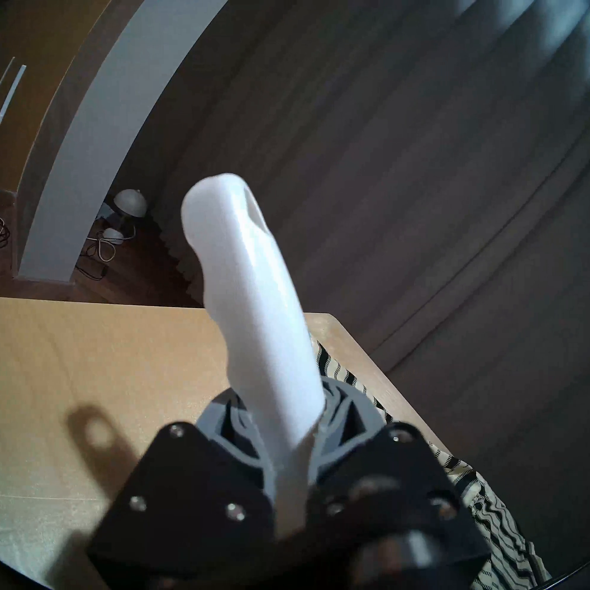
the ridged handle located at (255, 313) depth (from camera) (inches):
3.5
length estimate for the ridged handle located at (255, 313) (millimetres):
91
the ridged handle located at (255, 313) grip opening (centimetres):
2.8
